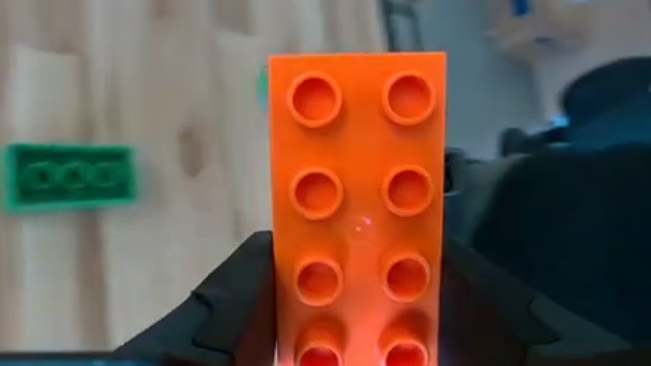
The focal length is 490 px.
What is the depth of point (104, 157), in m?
0.27
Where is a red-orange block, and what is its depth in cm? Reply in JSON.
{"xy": [356, 103], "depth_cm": 8.7}
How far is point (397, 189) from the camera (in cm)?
8.9
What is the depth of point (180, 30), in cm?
34.5
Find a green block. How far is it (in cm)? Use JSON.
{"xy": [61, 176], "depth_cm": 25.0}
